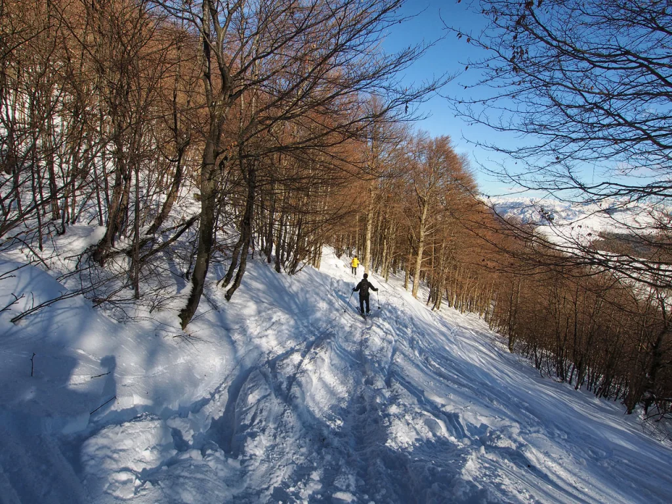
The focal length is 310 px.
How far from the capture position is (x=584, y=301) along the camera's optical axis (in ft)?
46.5

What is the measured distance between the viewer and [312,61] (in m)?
4.37

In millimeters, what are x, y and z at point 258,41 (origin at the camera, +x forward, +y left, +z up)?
(5129, 1279, 3458)

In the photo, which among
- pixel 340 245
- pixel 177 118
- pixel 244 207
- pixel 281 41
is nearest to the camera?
pixel 281 41

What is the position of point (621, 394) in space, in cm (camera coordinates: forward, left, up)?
(1439, -1316, -659)

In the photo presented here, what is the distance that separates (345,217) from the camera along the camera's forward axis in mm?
13070

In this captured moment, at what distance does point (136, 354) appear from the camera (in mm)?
4266

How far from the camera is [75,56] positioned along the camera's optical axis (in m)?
4.45

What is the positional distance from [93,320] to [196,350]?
5.00 ft

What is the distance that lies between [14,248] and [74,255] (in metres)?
0.71

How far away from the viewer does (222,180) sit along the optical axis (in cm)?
569

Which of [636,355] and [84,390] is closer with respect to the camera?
[84,390]

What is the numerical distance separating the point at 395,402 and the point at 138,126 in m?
5.73

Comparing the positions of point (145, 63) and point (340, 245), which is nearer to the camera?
point (145, 63)

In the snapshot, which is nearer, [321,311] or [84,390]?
[84,390]

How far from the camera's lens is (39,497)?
2084 millimetres

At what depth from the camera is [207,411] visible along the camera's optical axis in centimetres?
411

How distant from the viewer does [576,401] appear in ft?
32.0

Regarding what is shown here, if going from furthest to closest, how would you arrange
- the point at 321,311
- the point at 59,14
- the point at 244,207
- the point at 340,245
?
the point at 340,245 > the point at 321,311 > the point at 244,207 > the point at 59,14

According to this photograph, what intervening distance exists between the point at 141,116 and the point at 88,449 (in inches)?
171

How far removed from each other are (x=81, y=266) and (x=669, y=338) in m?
17.4

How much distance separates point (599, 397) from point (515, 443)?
12784 millimetres

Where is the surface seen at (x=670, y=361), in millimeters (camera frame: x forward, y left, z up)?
(9898, -10610, -3467)
